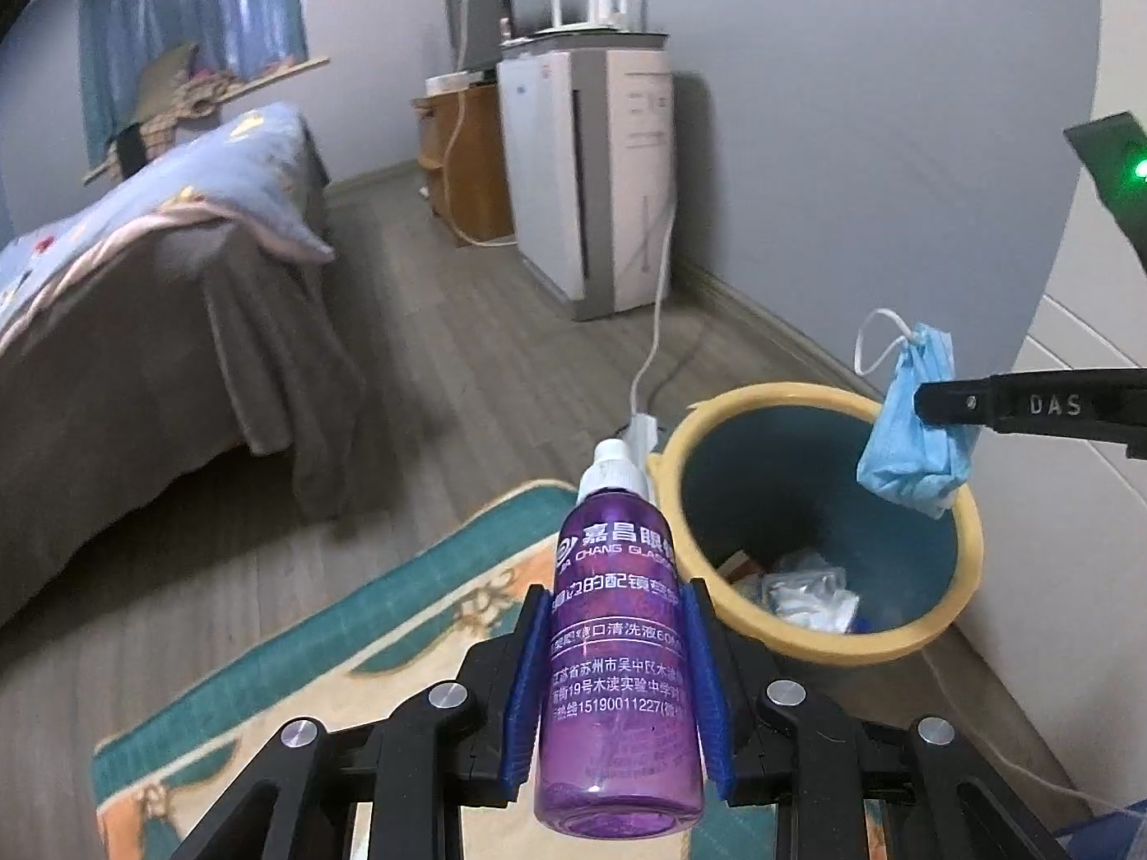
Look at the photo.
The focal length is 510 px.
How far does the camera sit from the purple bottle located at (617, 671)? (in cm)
9.2 cm.
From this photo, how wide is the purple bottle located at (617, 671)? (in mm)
Roughly 28 mm.
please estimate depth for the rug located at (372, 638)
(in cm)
The camera is 29.9 cm from the rug located at (372, 638).
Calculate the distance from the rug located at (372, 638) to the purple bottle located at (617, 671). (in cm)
Best guess: 27.5 cm.
